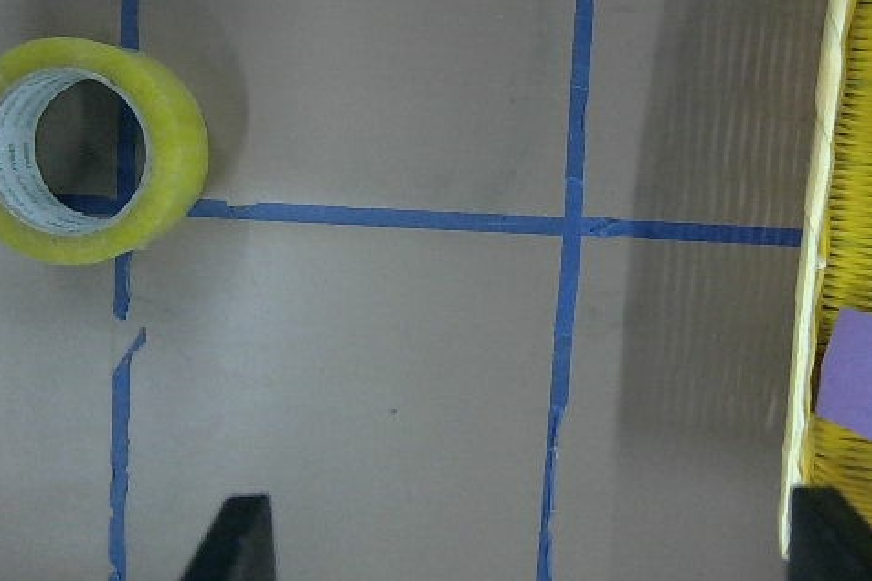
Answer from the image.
How far forward until the jaws are level with the tape at (10, 198)? A rough figure will do. Spell it out.
Answer: two hundred fifty-nine millimetres
does the gripper need to shift left to line up with the tape at (10, 198)
Answer: yes
